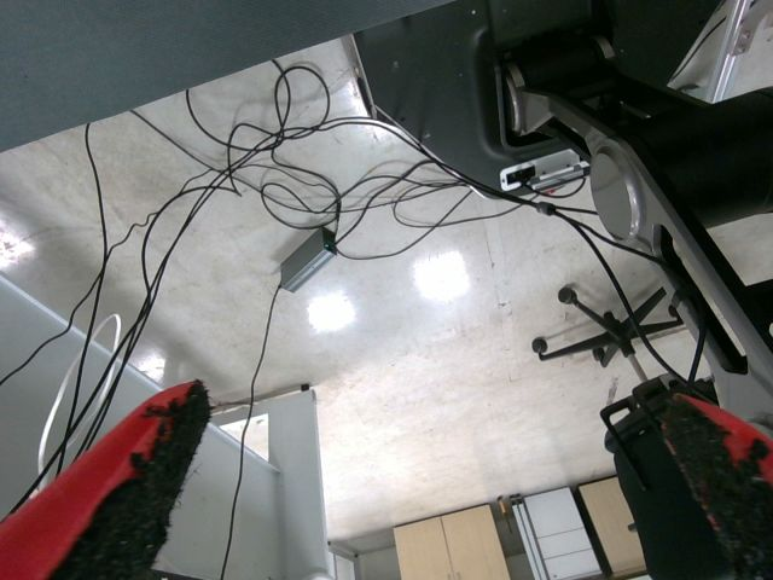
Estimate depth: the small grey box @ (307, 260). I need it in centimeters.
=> About 138.4 cm from the camera.
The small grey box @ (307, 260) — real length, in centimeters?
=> Somewhere around 22.9 cm.
